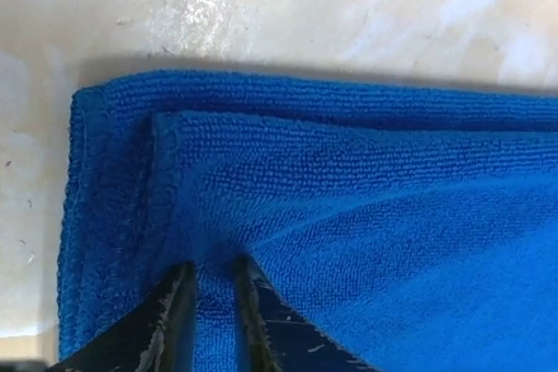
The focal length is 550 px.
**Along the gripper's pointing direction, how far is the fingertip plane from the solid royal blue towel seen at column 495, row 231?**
Approx. 3.2 cm

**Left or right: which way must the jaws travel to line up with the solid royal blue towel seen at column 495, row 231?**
Right

